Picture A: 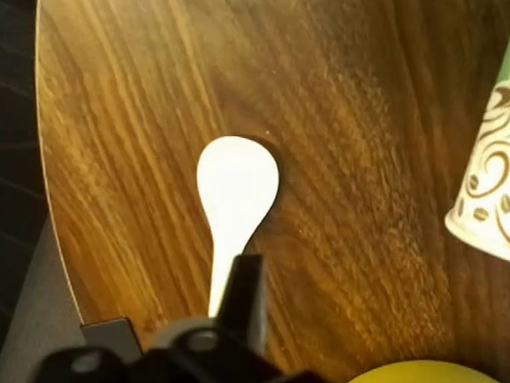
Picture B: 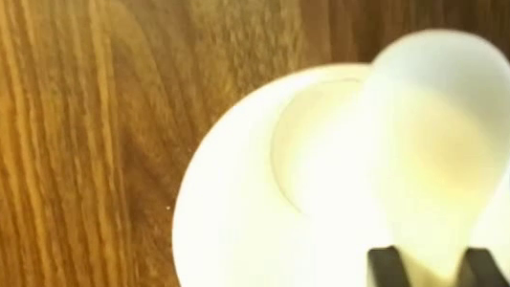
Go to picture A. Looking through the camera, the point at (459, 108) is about 28.4 cm away.
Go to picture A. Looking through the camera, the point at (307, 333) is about 33.4 cm away.
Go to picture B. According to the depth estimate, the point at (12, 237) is 31.4 cm from the camera.
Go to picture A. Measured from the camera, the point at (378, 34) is 27.9 cm away.
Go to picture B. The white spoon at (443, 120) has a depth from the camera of 17.4 cm.
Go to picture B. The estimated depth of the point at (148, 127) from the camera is 29.2 cm.
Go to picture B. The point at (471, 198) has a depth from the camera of 16.6 cm.
